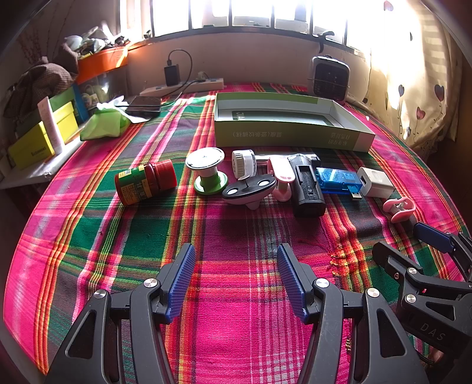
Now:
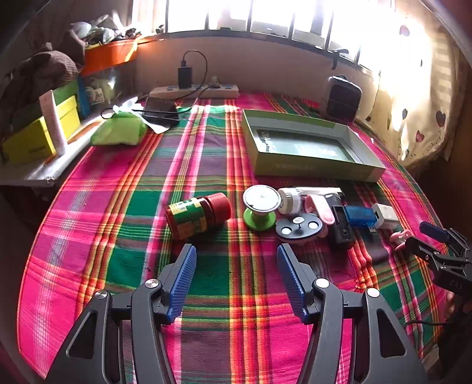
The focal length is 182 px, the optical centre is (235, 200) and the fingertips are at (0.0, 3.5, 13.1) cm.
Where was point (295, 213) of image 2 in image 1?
[250, 176]
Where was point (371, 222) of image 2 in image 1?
[355, 187]
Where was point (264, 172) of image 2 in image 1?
[227, 143]
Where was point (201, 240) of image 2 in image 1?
[148, 206]
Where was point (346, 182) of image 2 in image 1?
[326, 150]
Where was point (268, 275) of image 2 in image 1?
[208, 239]
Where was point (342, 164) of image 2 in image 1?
[317, 128]
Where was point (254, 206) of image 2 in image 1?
[193, 165]
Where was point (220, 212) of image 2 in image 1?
[163, 176]
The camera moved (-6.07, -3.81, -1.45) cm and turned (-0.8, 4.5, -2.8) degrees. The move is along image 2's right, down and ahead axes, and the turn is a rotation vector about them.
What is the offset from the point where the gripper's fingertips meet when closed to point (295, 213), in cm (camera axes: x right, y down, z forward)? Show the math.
Same point in image 1: (250, 176)
Lens distortion: small
Without the rotation = (250, 176) rotated by (0.8, -4.5, 2.8) degrees = (237, 174)
Parallax in x = 237 - 295 = -58 px
Pixels from centre = 237 - 235 = 2 px
Depth = (focal length × move right - pixels from centre × move ahead) / parallax = (182 × (-6.07) - 2 × (-1.45)) / (-58) = (-1104.74 - (-2.9)) / (-58) = -1101.84 / (-58) = 19.0 cm
Right of the camera ≈ 6.5 cm
Down from the camera ≈ 1.4 cm
From the fingertips = (right, down, depth) - fingertips = (6.5, 1.4, 19.0) - (0.0, 3.5, 13.1) = (6.5, -2.1, 5.9) cm
Would closing now pinch that exact spot? no
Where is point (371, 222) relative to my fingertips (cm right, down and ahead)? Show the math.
Same point in image 1: (355, 187)
Lens distortion: too large to triangulate
Estimated depth ≈ 18.3 cm
Right of the camera ≈ 17.4 cm
Down from the camera ≈ 2.7 cm
From the fingertips = (right, down, depth) - fingertips = (17.4, 2.7, 18.3) - (0.0, 3.5, 13.1) = (17.4, -0.8, 5.2) cm
Would closing now pinch that exact spot? no
